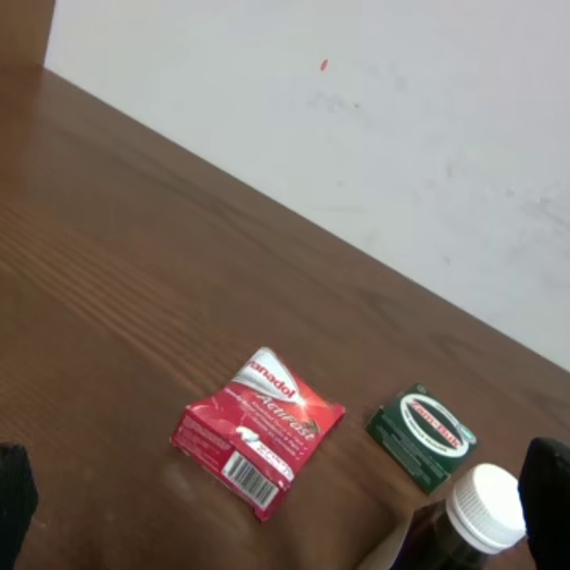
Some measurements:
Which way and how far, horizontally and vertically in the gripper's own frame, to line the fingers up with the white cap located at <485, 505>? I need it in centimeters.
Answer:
right by 8.8 centimeters, then down by 9.5 centimeters
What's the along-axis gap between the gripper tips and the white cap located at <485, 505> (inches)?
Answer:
2.9 inches
